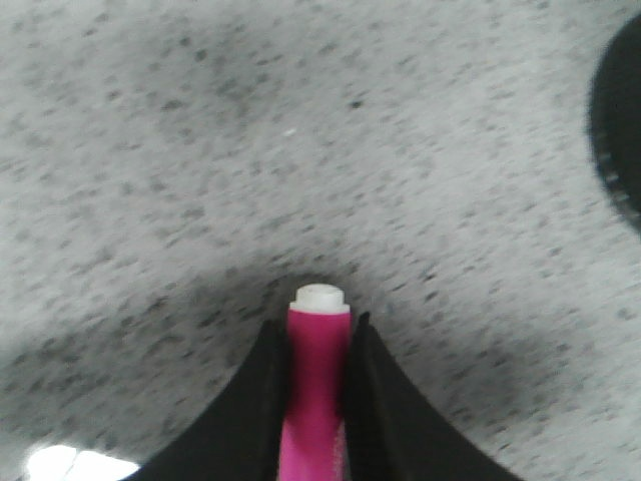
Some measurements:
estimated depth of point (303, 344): 104 mm
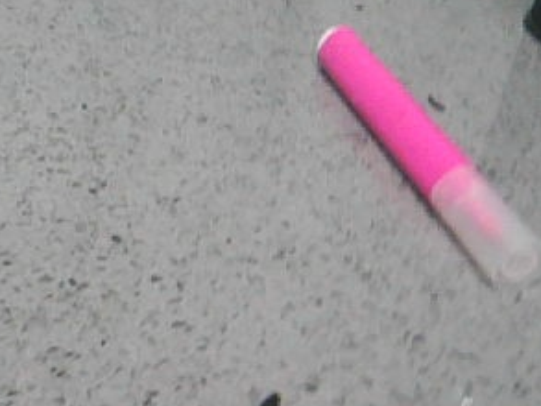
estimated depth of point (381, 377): 204 mm
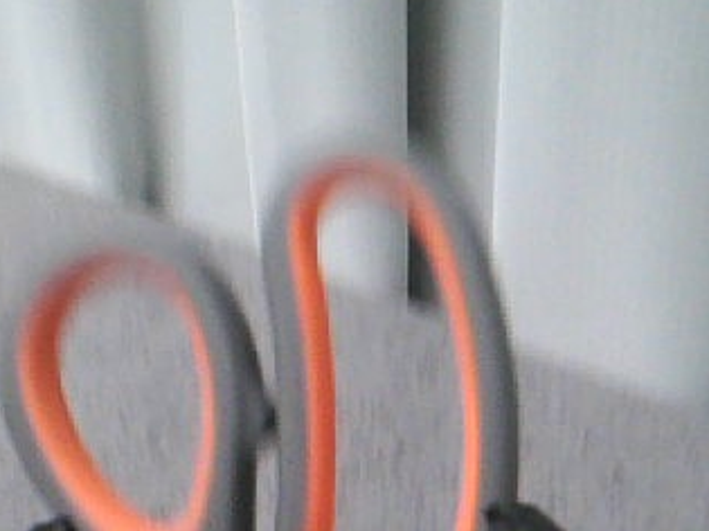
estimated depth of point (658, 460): 362 mm
